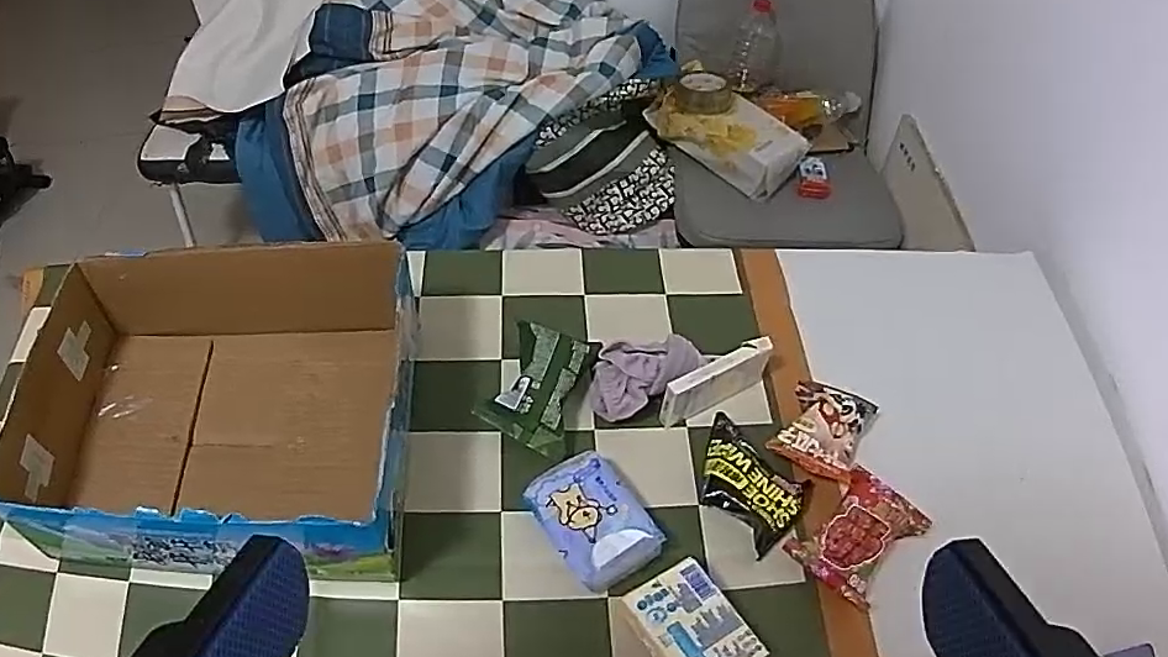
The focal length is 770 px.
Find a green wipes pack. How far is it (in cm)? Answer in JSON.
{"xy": [535, 385], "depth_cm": 60.8}
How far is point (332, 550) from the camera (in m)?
0.483
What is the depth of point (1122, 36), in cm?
67.9
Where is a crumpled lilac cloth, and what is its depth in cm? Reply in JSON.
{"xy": [637, 379], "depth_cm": 63.2}
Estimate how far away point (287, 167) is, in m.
1.226
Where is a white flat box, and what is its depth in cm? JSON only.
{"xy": [717, 382], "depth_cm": 63.9}
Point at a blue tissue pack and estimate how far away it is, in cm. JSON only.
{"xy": [594, 521], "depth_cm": 55.7}
